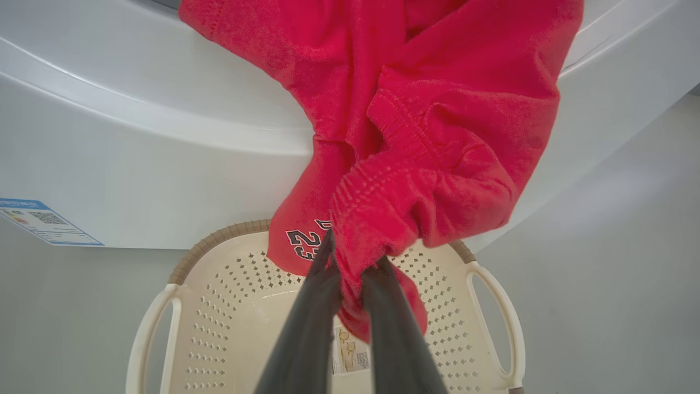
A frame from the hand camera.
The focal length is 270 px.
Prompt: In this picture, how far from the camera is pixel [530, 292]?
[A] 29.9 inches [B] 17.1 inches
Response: [B]

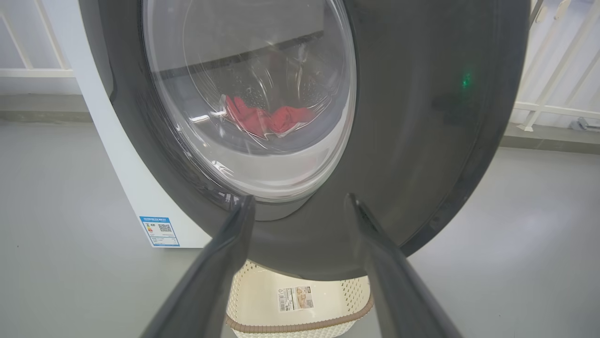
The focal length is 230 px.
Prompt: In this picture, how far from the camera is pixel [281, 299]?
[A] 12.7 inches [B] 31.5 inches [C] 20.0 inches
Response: [C]

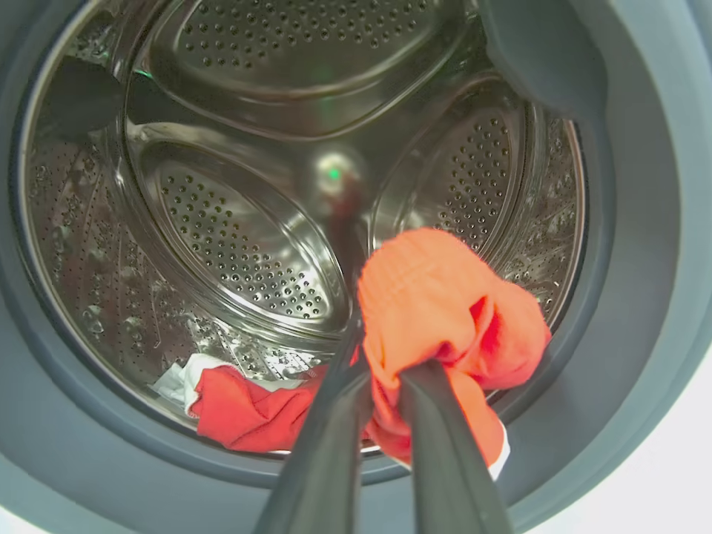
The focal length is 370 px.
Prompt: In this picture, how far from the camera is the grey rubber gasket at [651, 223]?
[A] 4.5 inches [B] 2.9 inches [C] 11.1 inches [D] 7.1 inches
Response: [A]

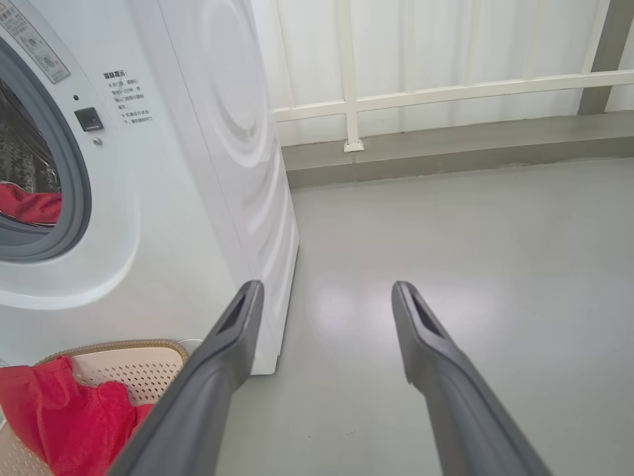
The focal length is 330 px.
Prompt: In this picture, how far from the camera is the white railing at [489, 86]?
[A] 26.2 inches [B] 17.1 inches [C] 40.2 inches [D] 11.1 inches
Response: [C]

